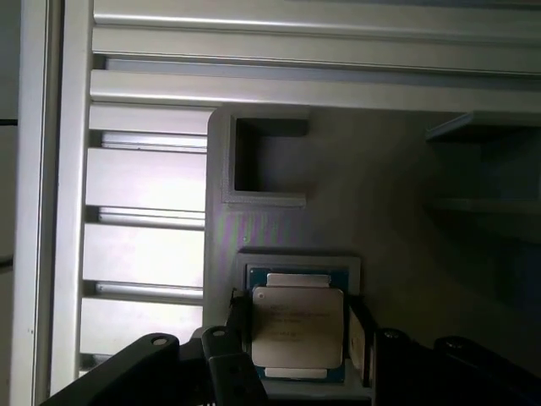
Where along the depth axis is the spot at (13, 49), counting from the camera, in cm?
17.7 cm
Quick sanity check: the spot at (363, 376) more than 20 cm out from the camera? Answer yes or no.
No
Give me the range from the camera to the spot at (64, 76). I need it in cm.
17.2 cm
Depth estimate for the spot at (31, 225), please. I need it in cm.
17.4 cm
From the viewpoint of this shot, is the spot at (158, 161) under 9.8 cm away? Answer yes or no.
No
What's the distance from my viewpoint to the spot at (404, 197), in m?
0.164 m
